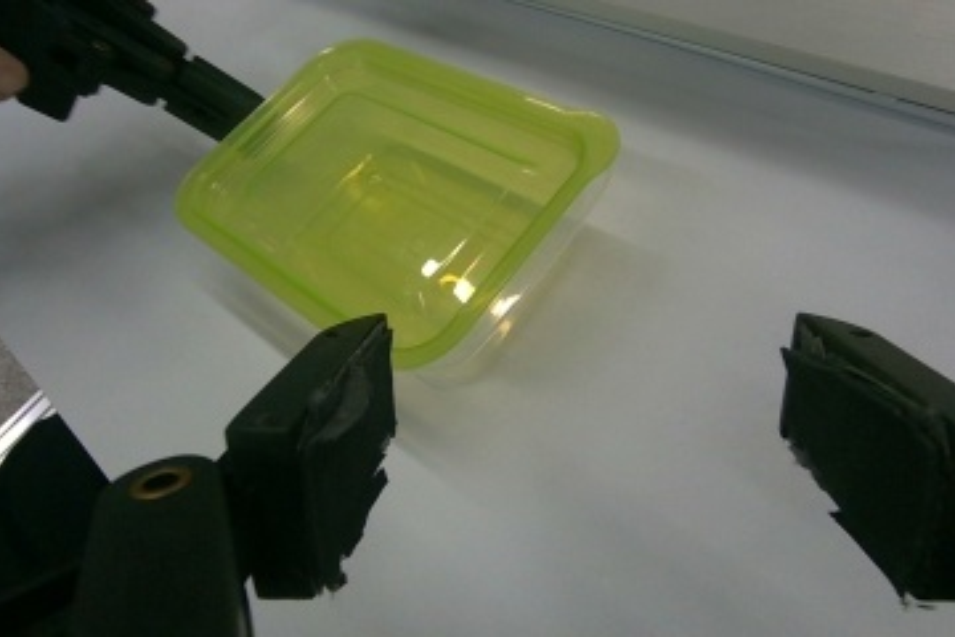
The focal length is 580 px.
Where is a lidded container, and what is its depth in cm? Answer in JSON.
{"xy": [391, 200], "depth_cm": 25.8}
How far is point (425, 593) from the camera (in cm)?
18.6
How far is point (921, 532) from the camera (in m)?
0.067
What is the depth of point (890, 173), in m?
0.223
